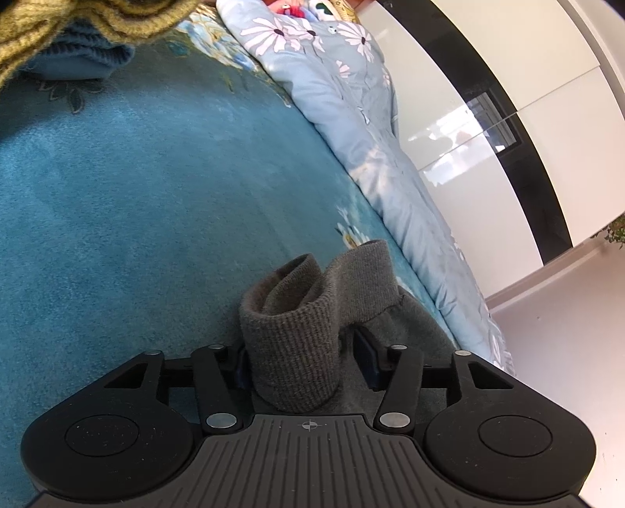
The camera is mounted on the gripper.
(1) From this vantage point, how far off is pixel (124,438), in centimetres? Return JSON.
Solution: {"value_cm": 4.8}
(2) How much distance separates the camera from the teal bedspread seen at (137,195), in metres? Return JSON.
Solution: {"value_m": 0.135}
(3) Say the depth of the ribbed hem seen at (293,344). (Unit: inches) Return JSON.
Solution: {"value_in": 4.3}
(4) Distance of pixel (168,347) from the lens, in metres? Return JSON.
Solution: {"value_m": 0.114}
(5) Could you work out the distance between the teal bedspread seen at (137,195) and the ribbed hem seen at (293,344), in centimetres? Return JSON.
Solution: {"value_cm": 11.3}
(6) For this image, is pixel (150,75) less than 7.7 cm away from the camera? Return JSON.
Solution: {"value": false}
